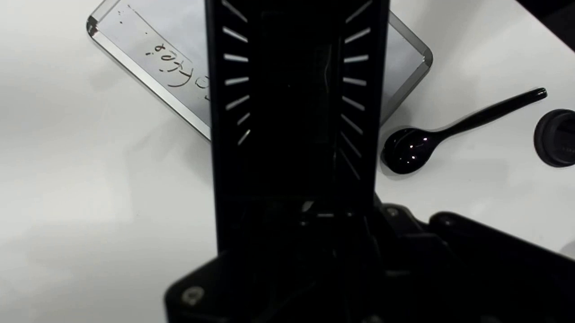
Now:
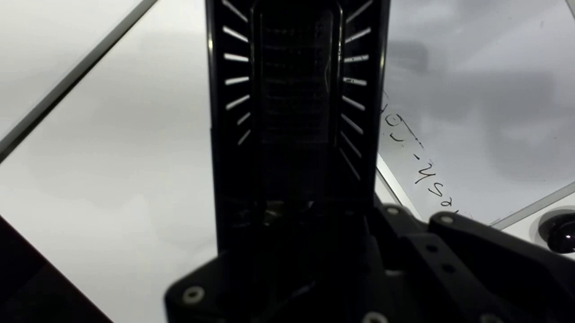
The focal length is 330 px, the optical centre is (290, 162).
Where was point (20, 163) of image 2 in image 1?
out of view
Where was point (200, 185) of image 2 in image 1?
[13, 199]
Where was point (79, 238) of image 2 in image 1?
out of view
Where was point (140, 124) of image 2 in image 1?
out of view
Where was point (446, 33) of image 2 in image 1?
out of view
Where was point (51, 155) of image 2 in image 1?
out of view
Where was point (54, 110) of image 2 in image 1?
out of view
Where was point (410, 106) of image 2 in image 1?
hidden
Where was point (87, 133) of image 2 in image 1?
out of view
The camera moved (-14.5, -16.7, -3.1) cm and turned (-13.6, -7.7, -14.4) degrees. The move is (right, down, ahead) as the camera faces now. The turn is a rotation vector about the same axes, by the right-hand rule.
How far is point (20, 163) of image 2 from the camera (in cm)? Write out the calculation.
In image 1: out of view, so can't triangulate
Depth ≈ 48.6 cm
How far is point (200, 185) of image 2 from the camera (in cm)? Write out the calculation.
In image 1: (13, 199)
Lens distortion: small
Corrected for the turn = (13, 199) rotated by (13.6, 7.7, 14.4) degrees = (84, 61)
Disparity in y = 61 - 185 = -124 px
Pixels from centre = 61 - 162 = -101 px
Depth = (focal length * move down - pixels from centre * move ahead) / disparity = (330 * (-16.7) - (-101) * (-3.1)) / (-124) = (-5511 - 313.1) / (-124) = -5824.1 / (-124) = 47.0 cm
